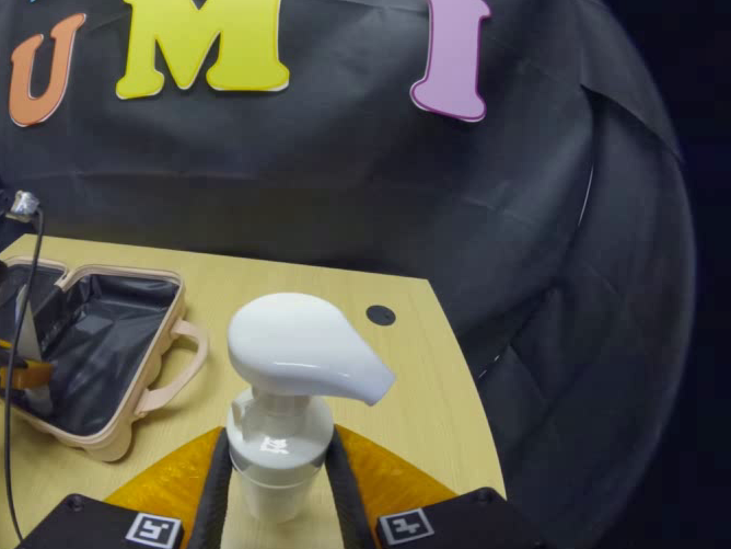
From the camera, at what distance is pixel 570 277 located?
2.830 ft

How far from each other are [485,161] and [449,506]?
752mm

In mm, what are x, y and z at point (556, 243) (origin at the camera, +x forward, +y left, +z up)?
(845, -507, 97)

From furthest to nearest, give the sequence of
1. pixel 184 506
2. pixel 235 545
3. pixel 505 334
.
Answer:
pixel 505 334 > pixel 235 545 > pixel 184 506

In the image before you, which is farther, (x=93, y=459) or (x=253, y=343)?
(x=93, y=459)

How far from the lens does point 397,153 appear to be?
67.1 cm

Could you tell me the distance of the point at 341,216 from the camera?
73.3 cm

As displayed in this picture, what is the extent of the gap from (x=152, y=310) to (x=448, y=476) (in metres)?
0.508

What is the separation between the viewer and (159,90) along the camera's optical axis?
0.516 m

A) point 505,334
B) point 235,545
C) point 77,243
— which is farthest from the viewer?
point 505,334

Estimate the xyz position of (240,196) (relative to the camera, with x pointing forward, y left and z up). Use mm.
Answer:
(673, 242, 181)

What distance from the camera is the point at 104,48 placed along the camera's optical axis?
1.454ft

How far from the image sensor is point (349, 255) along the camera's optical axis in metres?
0.789

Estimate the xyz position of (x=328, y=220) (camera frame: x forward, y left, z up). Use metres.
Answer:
(0.735, 0.072, 0.127)

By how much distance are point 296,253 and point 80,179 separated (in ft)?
1.758

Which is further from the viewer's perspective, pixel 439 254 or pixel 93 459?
pixel 439 254

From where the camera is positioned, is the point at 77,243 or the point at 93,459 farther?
the point at 77,243

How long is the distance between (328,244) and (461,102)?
0.442m

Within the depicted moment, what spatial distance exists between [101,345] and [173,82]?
0.546 metres

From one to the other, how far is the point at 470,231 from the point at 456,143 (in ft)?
0.742

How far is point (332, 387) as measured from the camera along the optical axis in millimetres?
87

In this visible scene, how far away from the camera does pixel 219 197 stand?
2.191 ft

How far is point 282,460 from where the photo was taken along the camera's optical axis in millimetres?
106
